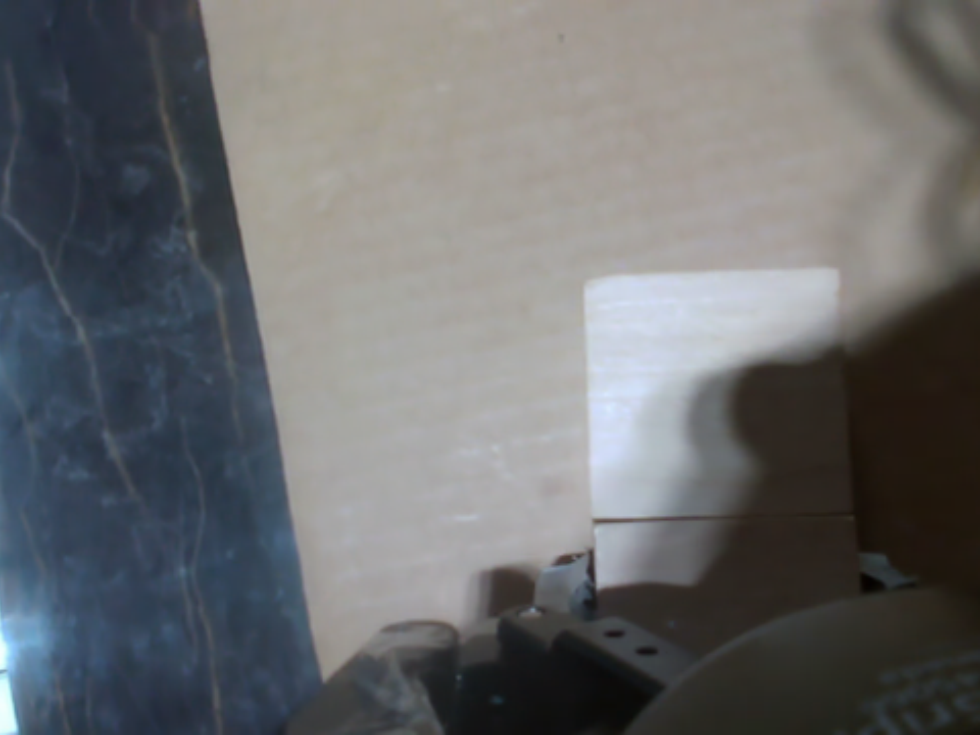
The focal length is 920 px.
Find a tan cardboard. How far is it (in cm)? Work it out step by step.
Pixel: (433, 243)
Edges: (264, 336), (861, 228)
Size in pixels = √((861 − 264)² + (336 − 228)²) = 607 px
Actual size ≈ 15.3 cm
Distance = focal length × actual size / size in pixels = 920 × 15.3 / 607 = 23.2 cm
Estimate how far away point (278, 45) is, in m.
0.247
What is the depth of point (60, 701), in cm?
24.1
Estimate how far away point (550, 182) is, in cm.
23.6
